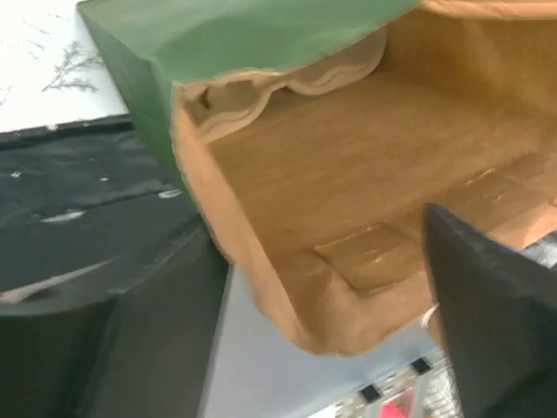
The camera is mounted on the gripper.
- Which way should I jog the tool to line it up with the bag at (x=477, y=87), left or right?
- right
- How far does the hand have to reach forward to get level with the bag at (x=477, y=87)?
- 14.6 cm
